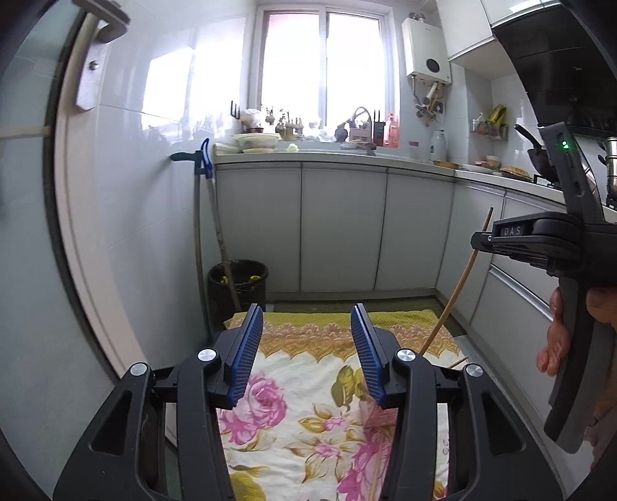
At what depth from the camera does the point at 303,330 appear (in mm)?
591

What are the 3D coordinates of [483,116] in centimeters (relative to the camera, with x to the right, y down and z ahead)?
(116.9, -90.2, 106.8)

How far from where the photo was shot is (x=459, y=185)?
3.321ft

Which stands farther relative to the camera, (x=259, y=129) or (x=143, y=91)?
(x=259, y=129)

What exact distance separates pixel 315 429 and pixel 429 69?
6.485ft

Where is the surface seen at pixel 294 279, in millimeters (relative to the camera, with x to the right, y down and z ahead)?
(-72, 144, 1218)

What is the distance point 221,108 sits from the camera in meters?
0.976

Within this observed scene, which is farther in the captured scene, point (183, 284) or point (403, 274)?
point (403, 274)

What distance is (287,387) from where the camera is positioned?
426 mm

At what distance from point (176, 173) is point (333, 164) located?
0.665 meters

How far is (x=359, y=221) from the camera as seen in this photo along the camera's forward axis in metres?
1.118

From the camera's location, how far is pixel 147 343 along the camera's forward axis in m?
0.474

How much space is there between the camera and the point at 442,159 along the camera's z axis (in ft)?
4.583

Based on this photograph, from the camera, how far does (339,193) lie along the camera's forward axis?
106.5 centimetres

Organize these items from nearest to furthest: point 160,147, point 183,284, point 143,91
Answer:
1. point 143,91
2. point 160,147
3. point 183,284

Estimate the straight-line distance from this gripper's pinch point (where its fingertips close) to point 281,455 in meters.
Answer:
0.341

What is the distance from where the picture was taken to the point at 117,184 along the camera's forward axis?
373mm

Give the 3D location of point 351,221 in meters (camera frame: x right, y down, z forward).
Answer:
(0.203, -0.143, 1.116)

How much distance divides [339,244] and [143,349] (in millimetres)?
944

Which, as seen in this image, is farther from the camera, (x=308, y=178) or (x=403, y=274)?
(x=403, y=274)

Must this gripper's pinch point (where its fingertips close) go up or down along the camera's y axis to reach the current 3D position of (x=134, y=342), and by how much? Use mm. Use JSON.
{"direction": "down", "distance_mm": 113}

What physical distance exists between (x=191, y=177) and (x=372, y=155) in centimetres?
106.4

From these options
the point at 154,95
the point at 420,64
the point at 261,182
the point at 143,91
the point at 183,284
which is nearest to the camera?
the point at 143,91

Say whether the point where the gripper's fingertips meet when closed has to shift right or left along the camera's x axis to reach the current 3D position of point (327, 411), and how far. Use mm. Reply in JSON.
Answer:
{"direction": "right", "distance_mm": 37}

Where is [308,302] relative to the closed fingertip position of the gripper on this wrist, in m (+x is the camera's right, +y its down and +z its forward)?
(0.000, 0.240, 1.151)

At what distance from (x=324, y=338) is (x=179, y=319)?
0.472m

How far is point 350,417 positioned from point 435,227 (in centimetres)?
107.8
